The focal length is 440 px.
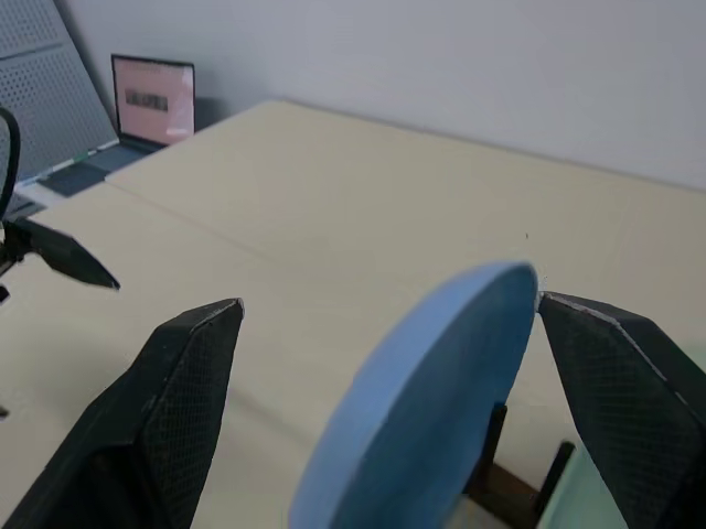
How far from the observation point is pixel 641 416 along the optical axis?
6.7cm

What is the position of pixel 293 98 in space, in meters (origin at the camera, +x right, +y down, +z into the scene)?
(-0.102, -0.317, 0.827)

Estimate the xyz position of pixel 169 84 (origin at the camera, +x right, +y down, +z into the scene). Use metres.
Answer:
(-0.386, -0.393, 0.937)

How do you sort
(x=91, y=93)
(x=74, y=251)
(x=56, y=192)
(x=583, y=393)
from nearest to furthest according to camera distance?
(x=583, y=393) → (x=74, y=251) → (x=56, y=192) → (x=91, y=93)

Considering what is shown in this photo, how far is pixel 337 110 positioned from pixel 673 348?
2.552 feet

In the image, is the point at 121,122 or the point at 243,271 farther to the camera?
the point at 121,122

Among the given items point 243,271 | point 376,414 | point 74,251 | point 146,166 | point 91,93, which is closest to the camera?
point 376,414

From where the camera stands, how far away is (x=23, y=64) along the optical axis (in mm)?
1084

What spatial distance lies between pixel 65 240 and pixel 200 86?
83.5 cm

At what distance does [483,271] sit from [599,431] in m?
0.067

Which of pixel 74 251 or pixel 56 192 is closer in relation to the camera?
pixel 74 251

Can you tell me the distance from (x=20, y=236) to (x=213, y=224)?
1.001ft

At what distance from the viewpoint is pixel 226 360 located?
0.091 meters

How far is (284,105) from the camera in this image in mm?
806

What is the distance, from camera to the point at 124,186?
653 millimetres

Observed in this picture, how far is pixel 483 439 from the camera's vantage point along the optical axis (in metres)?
0.227

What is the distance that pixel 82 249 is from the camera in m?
0.240

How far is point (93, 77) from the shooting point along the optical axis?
1221 mm

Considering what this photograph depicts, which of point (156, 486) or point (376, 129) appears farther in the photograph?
point (376, 129)

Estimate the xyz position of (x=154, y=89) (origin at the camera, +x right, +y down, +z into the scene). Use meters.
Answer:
(-0.431, -0.393, 0.967)

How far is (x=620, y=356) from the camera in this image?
0.233 feet

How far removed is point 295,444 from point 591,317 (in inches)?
10.82
